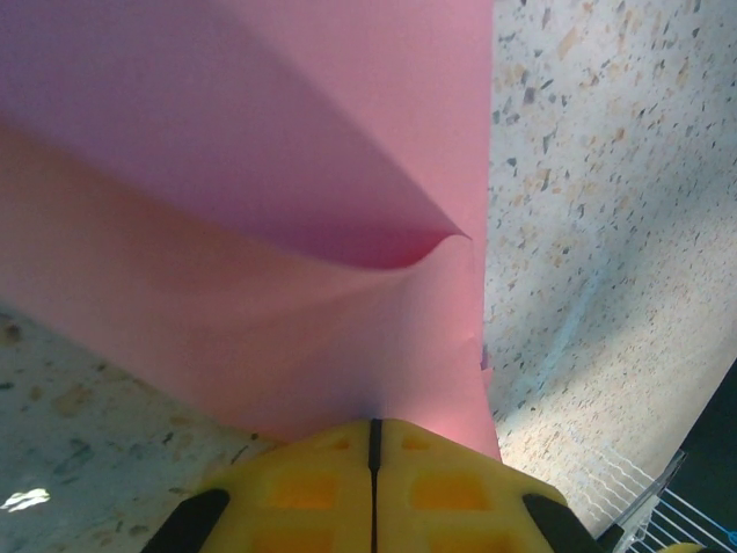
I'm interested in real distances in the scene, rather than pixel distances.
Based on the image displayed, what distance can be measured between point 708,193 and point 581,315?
80 mm

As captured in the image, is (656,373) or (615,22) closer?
(615,22)

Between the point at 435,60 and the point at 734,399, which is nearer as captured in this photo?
the point at 435,60

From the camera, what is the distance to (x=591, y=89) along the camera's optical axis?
90mm

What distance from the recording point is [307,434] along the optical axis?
3.14 inches

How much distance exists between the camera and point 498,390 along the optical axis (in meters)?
0.13

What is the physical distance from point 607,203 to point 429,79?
0.08m

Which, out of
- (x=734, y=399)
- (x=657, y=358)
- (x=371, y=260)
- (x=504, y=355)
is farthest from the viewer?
(x=734, y=399)

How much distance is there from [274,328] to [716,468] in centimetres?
64.4

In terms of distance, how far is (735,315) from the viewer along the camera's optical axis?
345 mm

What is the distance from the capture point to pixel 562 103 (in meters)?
0.09

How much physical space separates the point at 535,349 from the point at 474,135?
0.255 ft

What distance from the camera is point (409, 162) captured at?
68 mm

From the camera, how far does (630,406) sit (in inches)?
9.86

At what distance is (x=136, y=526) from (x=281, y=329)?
1.46 inches

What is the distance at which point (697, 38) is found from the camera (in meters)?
0.11

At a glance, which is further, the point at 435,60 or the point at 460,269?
the point at 460,269

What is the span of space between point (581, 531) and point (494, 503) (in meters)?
0.01

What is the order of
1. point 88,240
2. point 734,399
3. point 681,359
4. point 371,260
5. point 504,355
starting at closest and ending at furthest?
point 88,240, point 371,260, point 504,355, point 681,359, point 734,399

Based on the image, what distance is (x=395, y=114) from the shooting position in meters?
0.06

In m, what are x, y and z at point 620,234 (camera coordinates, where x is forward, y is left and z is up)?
(0.132, -0.074, 0.012)

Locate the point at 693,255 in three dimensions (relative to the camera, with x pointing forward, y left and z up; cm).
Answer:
(19.3, -14.1, 0.9)

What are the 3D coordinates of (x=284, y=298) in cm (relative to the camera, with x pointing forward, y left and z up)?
(6.4, 1.2, -0.3)
